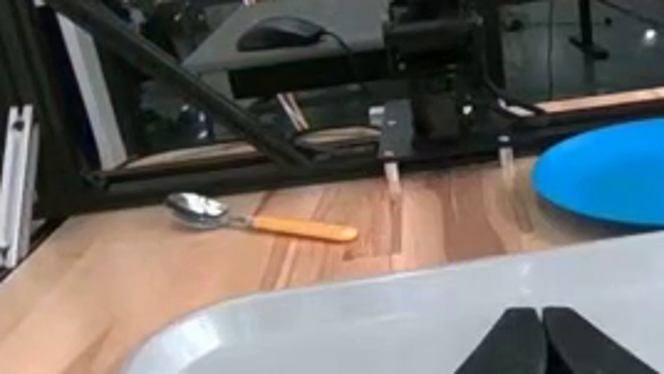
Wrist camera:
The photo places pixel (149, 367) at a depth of 46.3 centimetres.
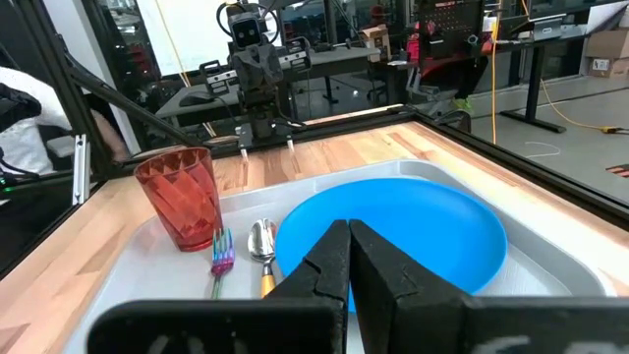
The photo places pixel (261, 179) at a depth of 58.3 centimetres.
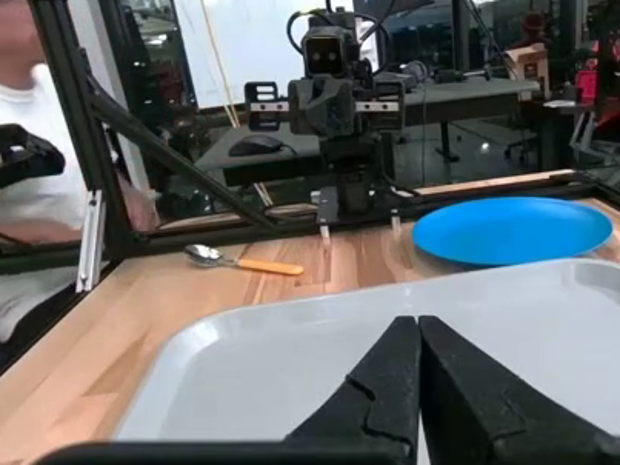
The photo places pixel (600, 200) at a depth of 68.9 centimetres.
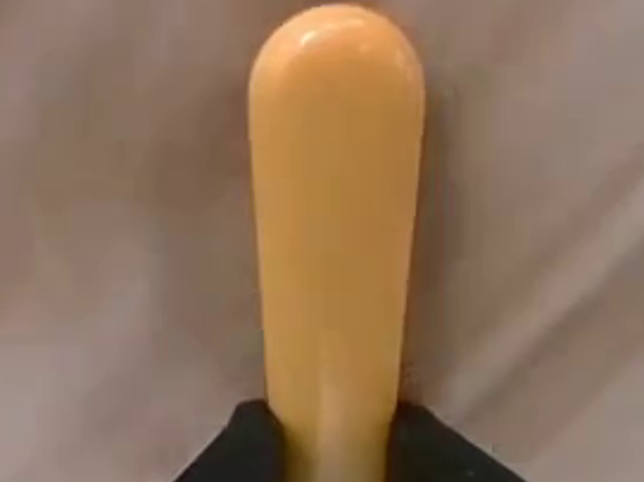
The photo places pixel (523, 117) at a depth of 10.8 centimetres.
